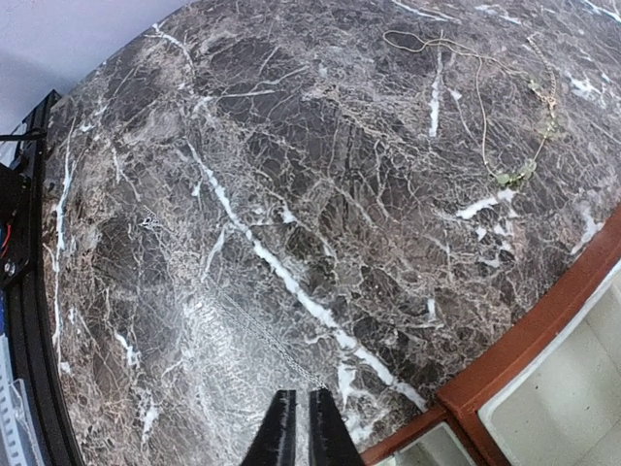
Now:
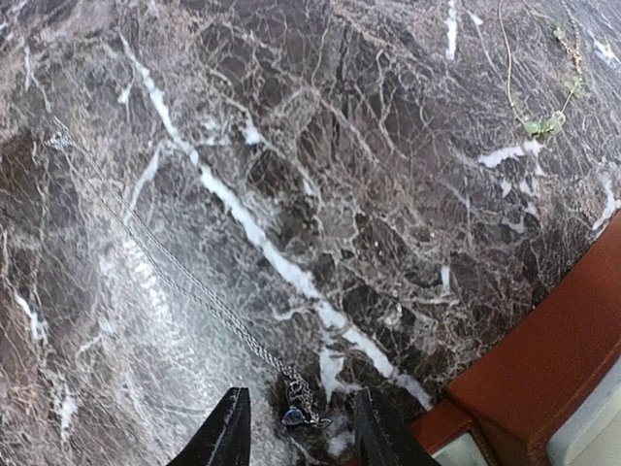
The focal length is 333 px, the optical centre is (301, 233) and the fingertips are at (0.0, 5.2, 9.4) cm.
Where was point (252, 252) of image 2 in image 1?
[290, 298]
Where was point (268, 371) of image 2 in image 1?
[301, 381]
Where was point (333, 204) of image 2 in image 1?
[345, 261]
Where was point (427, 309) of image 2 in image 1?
[417, 332]
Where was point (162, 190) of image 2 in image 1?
[227, 258]
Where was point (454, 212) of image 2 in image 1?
[436, 257]
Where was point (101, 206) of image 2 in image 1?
[184, 269]
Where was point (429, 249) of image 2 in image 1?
[417, 288]
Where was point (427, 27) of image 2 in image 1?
[414, 112]
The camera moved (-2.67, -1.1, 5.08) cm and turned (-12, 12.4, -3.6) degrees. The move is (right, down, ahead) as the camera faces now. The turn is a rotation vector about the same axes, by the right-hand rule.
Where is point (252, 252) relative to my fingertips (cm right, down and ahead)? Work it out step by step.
Match in image 1: (290, 298)
Lens distortion: small
Corrected for the turn = (290, 298) rotated by (12, -12.4, 3.6) degrees = (215, 225)
Shift in x = 215 − 252 = -37 px
Pixels from centre = 215 − 301 = -86 px
Depth = (focal length × move right − pixels from centre × move ahead) / shift = (333 × (-2.67) − (-86) × 5.08) / (-37) = (-889.11 − (-436.88)) / (-37) = -452.23 / (-37) = 12.2 cm
Right of the camera = (x − centre x) × depth / focal length = (252 − 301) × 12.2 / 333 = -1.8 cm
Down from the camera = (y − centre y) × depth / focal length = (252 − 233) × 12.2 / 333 = 0.7 cm
From the fingertips = (right, down, depth) − fingertips = (-1.8, 0.7, 12.2) − (0.0, 5.2, 9.4) = (-1.8, -4.5, 2.8) cm
Between the fingers? no
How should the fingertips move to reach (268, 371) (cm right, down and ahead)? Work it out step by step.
Match in image 1: (301, 381)
Lens distortion: small
Corrected for the turn = (301, 381) rotated by (12, -12.4, 3.6) degrees = (223, 304)
Shift in y = 304 − 371 = -67 px
Pixels from centre = 304 − 233 = 71 px
Depth = (focal length × move down − pixels from centre × move ahead) / shift = (333 × (-1.1) − 71 × 5.08) / (-67) = (-366.3 − 360.68) / (-67) = -726.98 / (-67) = 10.9 cm
Right of the camera ≈ -1.2 cm
Down from the camera ≈ 4.8 cm
From the fingertips = (right, down, depth) − fingertips = (-1.2, 4.8, 10.9) − (0.0, 5.2, 9.4) = (-1.2, -0.4, 1.5) cm
Between the fingers? no
